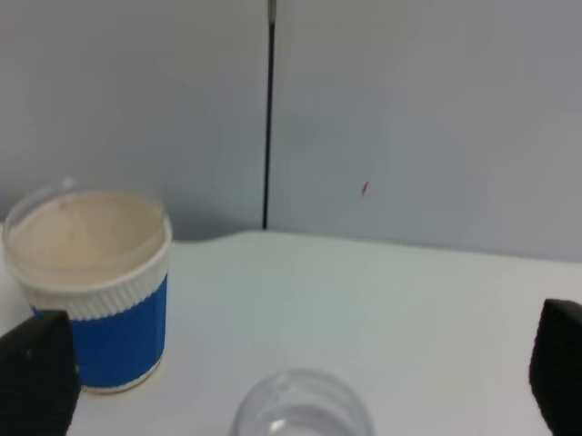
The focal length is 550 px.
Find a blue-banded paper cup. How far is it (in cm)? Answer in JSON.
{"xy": [114, 303], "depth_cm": 27.5}
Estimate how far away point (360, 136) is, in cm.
40.9
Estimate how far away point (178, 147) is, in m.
0.430
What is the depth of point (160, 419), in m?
0.313
